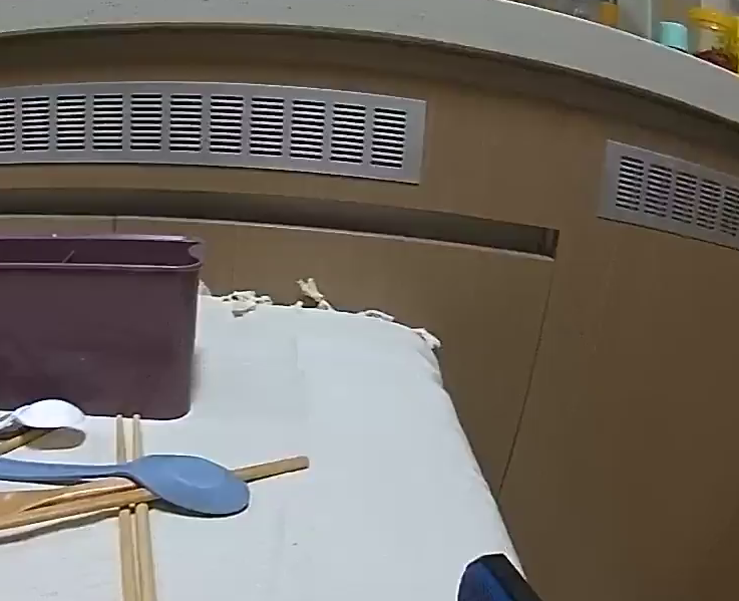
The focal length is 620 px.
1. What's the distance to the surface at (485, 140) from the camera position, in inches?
Close to 22.5 in.
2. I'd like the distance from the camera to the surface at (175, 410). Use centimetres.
Depth: 38.3 cm.
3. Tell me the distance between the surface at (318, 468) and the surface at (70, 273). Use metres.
It's about 0.189 m.
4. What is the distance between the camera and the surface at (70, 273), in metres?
Maybe 0.339 m.
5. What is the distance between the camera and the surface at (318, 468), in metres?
0.355 m, roughly.
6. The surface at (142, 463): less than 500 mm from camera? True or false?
true
